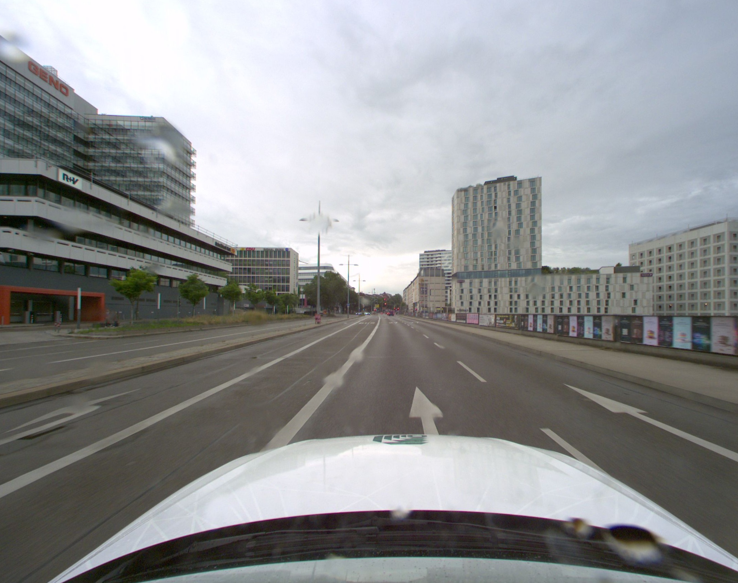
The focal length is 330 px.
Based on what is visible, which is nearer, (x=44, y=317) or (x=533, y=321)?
(x=533, y=321)

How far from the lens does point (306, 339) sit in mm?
18823

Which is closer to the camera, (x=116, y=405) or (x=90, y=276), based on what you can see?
(x=116, y=405)

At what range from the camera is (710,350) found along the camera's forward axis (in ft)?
24.4

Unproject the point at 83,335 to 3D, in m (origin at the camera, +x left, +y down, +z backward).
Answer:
(19.24, 3.07, -24.08)

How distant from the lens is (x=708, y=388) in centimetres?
504

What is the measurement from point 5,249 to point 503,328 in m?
50.0

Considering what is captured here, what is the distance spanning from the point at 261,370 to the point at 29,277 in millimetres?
47639

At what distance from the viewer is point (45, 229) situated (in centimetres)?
4570

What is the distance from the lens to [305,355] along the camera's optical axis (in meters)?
12.0

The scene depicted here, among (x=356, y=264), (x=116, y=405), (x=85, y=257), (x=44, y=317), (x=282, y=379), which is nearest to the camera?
(x=116, y=405)

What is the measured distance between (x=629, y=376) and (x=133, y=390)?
409 inches

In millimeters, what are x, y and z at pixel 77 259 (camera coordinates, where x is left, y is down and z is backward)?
(36268, -3758, -45075)

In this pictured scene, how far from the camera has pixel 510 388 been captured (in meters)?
6.13

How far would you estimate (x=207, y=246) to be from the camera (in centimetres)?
7661

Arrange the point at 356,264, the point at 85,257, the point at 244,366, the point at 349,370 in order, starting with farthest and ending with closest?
the point at 356,264
the point at 85,257
the point at 244,366
the point at 349,370

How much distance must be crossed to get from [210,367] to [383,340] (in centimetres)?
934

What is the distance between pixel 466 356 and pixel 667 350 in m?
5.62

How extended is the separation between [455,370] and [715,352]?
6.31m

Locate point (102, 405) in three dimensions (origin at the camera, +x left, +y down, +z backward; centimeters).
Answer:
(445, 191, -586)

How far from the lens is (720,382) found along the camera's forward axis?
5464 millimetres

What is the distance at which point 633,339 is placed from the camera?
979cm

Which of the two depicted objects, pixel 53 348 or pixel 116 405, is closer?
pixel 116 405
